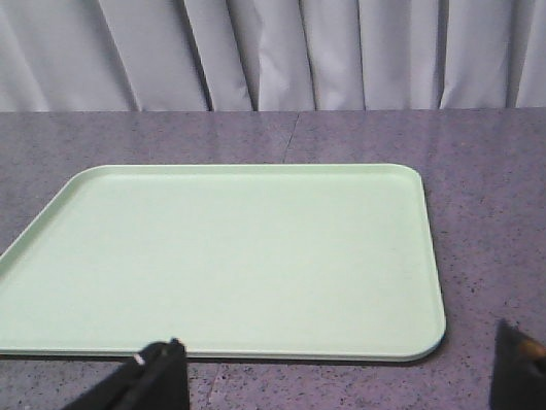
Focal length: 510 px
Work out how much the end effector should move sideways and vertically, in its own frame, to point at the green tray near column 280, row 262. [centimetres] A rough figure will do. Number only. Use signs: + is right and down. [-4, 11]
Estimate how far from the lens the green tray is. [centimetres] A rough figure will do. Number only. 44
